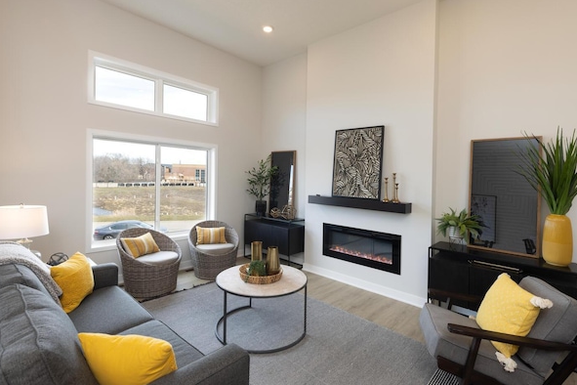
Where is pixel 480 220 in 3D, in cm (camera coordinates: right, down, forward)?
(214, 31, 313)

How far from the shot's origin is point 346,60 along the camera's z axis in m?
4.16

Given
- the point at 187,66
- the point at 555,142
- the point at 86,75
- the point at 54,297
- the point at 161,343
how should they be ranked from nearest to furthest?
the point at 161,343, the point at 54,297, the point at 555,142, the point at 86,75, the point at 187,66

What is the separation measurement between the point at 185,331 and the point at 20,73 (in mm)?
3327

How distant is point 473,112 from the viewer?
10.6 feet

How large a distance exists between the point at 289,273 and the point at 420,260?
5.67 ft

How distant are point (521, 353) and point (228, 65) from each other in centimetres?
537

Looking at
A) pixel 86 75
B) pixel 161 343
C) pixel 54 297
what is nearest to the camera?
pixel 161 343

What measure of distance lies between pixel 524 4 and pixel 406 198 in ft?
7.81

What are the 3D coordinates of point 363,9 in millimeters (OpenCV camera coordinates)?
(984, -2399, 3622)

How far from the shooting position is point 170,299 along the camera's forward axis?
11.2ft

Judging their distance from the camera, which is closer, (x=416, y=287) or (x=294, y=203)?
(x=416, y=287)

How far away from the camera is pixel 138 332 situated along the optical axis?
1.83 meters

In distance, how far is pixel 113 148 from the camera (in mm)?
3930

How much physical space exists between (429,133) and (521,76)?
1016 mm

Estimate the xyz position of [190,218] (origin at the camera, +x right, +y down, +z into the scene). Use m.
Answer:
(-1.71, 0.45, 4.89)

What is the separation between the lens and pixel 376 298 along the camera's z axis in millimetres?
3659

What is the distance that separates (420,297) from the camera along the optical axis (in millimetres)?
3488

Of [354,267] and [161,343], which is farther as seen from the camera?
[354,267]

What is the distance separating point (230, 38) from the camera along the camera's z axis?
450 cm

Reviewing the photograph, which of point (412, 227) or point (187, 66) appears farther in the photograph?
point (187, 66)

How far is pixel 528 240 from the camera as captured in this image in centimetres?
287

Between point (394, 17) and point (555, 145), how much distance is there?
2.39 m
